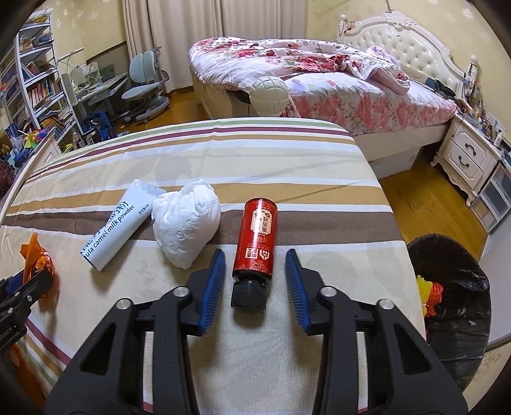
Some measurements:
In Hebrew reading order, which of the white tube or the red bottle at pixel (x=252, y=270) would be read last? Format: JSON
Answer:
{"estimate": "the white tube"}
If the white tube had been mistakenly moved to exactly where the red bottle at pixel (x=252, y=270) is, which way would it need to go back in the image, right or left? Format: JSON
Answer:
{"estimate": "left"}
